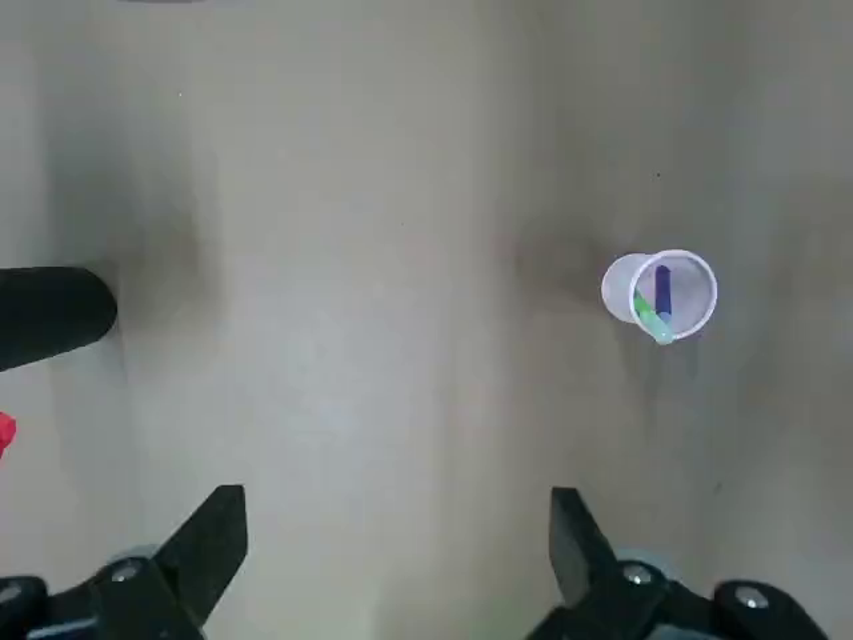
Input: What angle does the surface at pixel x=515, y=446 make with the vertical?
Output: 90 deg
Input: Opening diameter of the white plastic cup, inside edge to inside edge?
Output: 3.1 in
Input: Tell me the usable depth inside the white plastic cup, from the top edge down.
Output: 3.4 in
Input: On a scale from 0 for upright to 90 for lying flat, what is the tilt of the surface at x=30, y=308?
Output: 3 deg
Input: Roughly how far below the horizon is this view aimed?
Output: 82 deg
